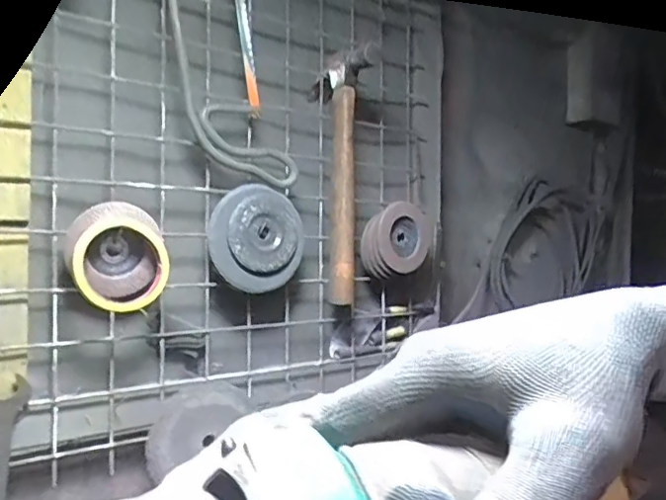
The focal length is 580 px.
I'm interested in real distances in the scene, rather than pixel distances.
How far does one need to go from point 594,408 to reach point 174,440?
0.524 meters

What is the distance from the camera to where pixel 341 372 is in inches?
30.53

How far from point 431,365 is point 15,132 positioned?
48.9 cm

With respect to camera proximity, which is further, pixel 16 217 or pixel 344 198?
pixel 344 198

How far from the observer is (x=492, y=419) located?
0.209 metres

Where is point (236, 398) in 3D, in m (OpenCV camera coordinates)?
(-0.112, 0.173, 0.670)

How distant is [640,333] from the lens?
234 mm

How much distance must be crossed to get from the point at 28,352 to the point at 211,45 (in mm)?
382

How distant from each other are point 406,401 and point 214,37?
0.566m

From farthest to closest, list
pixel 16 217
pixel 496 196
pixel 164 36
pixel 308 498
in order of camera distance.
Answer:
pixel 496 196 → pixel 164 36 → pixel 16 217 → pixel 308 498

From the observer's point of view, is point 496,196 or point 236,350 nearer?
point 236,350

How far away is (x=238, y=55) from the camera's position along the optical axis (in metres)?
0.661

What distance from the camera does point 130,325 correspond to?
2.066 ft

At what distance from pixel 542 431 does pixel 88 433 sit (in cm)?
53.0

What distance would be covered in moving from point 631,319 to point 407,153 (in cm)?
62.4

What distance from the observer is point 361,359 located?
0.786 metres

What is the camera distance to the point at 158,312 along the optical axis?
64.0 cm

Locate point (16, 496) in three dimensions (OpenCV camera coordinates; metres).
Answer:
(-0.322, 0.251, 0.587)

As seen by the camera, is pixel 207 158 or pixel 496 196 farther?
pixel 496 196

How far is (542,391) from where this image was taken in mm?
205

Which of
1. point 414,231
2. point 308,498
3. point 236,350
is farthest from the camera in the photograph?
point 414,231

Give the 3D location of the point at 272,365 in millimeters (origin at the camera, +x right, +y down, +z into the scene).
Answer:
(-75, 143, 716)

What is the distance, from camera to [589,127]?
3.667 ft
